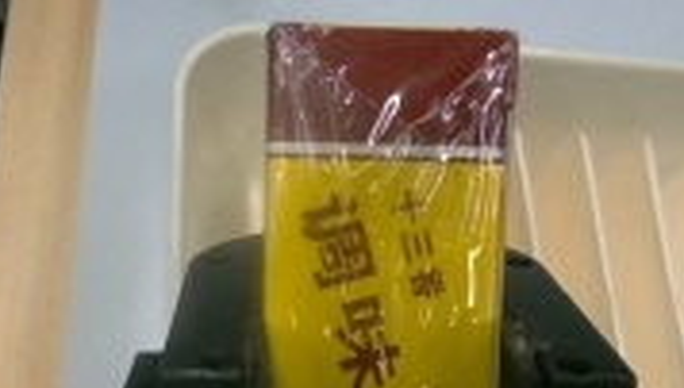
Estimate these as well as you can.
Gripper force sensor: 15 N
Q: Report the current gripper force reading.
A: The gripper force sensor reads 15 N.
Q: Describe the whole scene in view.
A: A yellow and dark red box in clear plastic wrap stands upright in the middle, with black gripper parts on either side of it. Behind it is a cream-coloured tray with raised ridges on a pale blue surface, and a strip of light wood runs along the left edge.
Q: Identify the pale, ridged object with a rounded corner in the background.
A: It looks like a cream-coloured plastic tray.
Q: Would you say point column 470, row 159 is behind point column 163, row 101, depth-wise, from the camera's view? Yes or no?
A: no
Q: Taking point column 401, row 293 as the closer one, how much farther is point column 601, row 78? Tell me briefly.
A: The difference in camera distance, point column 601, row 78 minus point column 401, row 293, is 191 mm.
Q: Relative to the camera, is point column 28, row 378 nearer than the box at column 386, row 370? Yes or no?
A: no
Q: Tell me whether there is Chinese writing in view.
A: Yes, there is.
